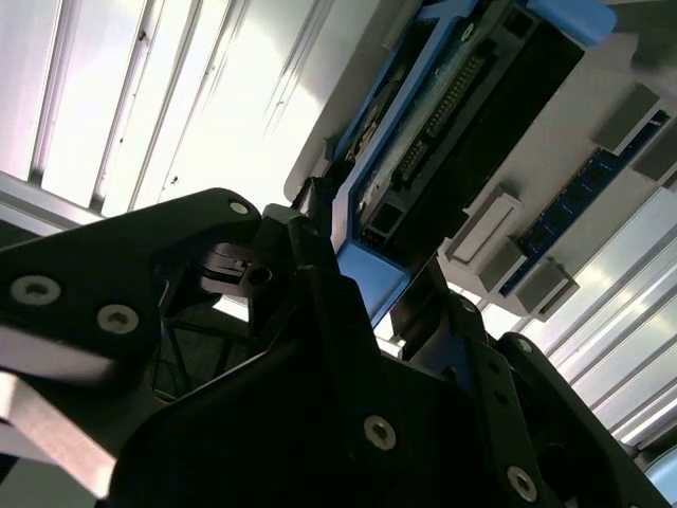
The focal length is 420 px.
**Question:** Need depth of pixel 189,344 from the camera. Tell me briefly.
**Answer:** Roughly 134.7 cm.

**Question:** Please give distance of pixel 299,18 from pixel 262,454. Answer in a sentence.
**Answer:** They're about 23.0 cm apart.

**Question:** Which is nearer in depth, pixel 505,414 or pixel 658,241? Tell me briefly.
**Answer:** Should be pixel 505,414.

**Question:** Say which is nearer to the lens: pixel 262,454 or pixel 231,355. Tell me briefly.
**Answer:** Pixel 262,454, it seems.

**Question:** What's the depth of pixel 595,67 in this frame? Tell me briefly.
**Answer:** 23.1 cm.

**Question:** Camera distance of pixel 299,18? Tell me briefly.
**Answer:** 22.8 cm from the camera.

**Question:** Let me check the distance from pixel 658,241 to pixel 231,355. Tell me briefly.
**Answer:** Around 125.6 cm, point to point.

